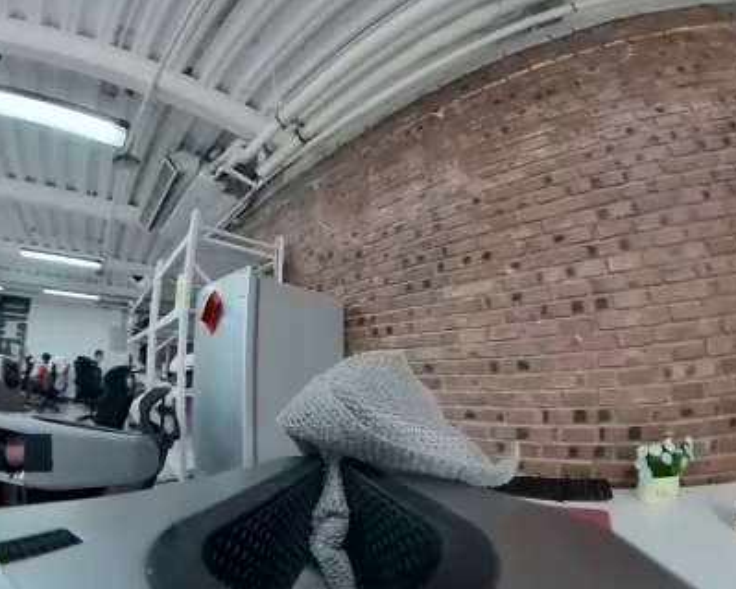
Is the spot at (428, 501) more remote from the camera than the spot at (336, 207)?
A: No
B: Yes
=> A
how far is the spot at (161, 423) from the cloth at pixel (362, 414) in real life
A: 210 centimeters
B: 46 centimeters
C: 99 centimeters
=> C
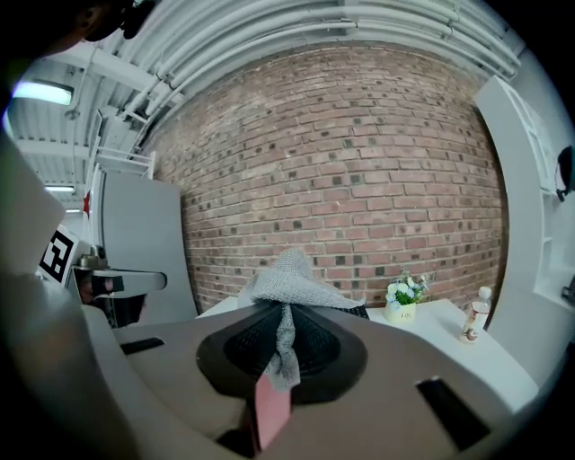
Is the spot at (199, 261) more remote from the camera than the spot at (289, 297)?
A: Yes
B: No
=> A
how far is the spot at (365, 305) from the spot at (231, 301) in real life
A: 107 centimeters
B: 71 centimeters
C: 48 centimeters
=> B
